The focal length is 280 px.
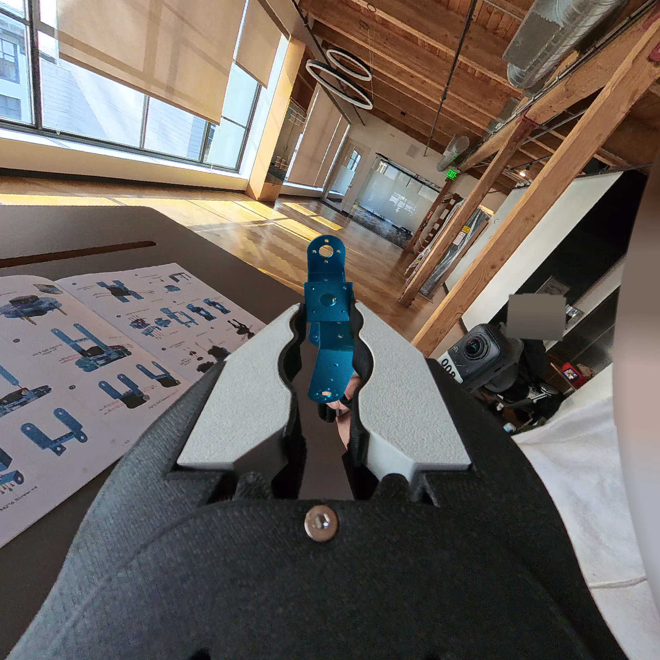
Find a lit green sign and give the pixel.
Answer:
(451, 174)

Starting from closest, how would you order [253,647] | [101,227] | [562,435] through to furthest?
[253,647] → [562,435] → [101,227]

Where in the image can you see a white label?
[450,368]

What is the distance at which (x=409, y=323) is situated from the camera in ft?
13.915

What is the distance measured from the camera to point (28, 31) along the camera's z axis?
2.389 metres

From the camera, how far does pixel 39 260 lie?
0.420 meters

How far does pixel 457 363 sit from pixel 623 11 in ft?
11.934

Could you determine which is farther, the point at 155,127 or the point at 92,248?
the point at 155,127

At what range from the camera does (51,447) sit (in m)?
0.247

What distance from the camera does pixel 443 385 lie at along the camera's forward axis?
84 mm

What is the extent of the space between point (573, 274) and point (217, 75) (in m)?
6.020

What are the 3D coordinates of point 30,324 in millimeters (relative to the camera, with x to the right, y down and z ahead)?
(-344, -6, 319)

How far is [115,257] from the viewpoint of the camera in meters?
0.507

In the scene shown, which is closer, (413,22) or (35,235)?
(35,235)

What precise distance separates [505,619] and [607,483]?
296 mm

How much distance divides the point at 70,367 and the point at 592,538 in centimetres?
51.0

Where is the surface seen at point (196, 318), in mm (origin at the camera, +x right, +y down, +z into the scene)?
(-230, -20, 475)

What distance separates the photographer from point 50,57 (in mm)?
2609

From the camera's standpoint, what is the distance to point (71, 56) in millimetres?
2612
